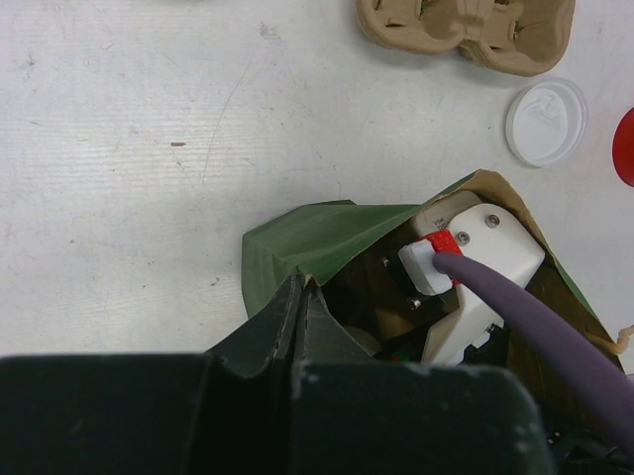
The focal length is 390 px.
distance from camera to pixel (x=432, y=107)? That's 0.403 m.
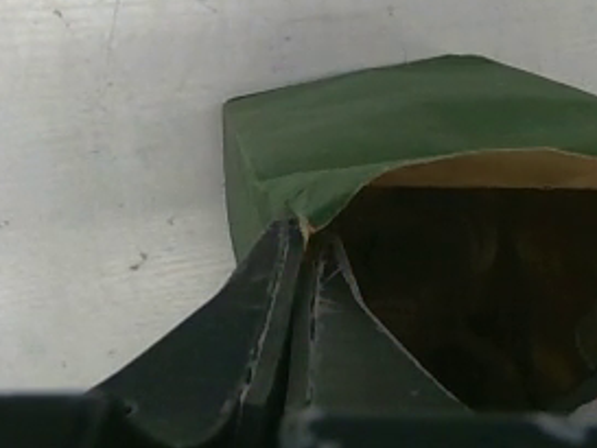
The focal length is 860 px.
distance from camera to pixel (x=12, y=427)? That's 0.035 m.
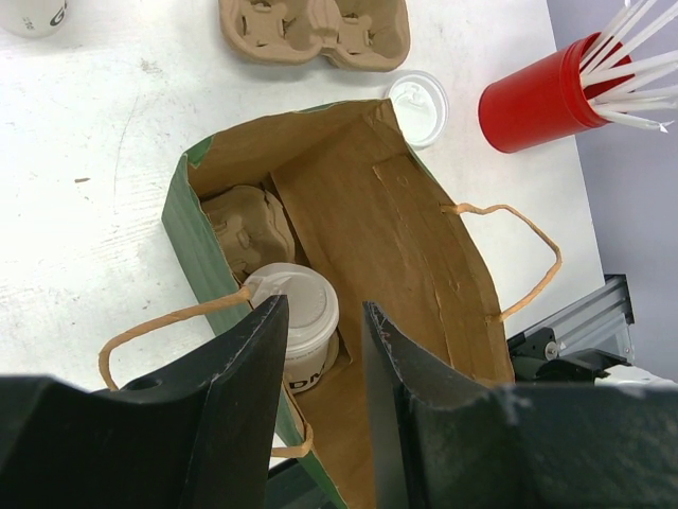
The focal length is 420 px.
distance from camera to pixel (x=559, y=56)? That's 0.481 m.
